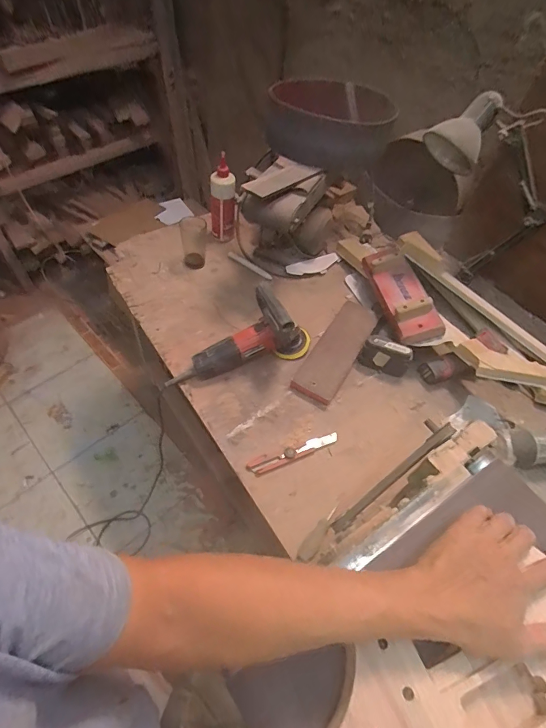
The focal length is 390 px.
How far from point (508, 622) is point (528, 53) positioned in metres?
1.111

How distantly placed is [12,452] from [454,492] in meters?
1.506

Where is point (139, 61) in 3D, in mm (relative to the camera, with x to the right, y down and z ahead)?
(-536, -1210, 1571)

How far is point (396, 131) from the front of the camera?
118.9 cm

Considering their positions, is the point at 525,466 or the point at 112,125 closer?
the point at 525,466

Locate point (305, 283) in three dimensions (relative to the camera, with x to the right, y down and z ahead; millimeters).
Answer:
(84, -214, 1046)

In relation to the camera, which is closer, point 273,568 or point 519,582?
point 273,568

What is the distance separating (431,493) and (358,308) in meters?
0.582

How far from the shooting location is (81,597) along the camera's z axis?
0.776ft

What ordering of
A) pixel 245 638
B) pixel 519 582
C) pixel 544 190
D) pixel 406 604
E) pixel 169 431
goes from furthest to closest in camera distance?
pixel 169 431
pixel 544 190
pixel 519 582
pixel 406 604
pixel 245 638

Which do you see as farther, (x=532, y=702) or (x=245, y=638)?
(x=532, y=702)

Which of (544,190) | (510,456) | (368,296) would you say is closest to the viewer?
(510,456)

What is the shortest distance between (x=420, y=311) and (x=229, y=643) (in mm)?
750

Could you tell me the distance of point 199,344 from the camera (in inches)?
36.05

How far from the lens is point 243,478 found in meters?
0.731

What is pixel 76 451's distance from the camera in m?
1.445

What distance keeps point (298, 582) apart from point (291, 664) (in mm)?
113

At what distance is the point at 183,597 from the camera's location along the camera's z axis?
294mm

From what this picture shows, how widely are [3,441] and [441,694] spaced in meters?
1.590

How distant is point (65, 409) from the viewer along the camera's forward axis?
1.526 meters

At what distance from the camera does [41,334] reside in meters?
1.739

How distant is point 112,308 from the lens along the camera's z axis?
1837 millimetres

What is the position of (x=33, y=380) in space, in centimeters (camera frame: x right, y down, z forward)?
(-100.2, 6.8, 161.4)
